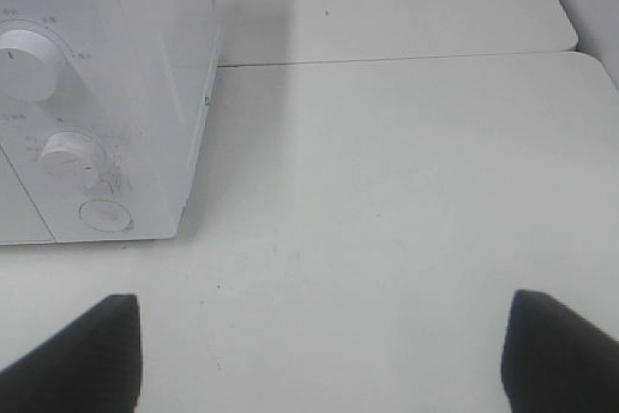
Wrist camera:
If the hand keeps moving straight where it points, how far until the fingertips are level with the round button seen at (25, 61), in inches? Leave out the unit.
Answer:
8.8
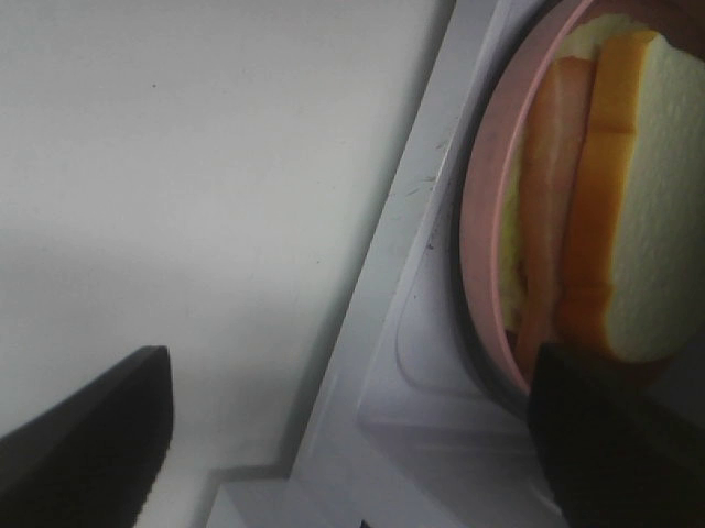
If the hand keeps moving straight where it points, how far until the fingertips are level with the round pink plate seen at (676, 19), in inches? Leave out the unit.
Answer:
7.8
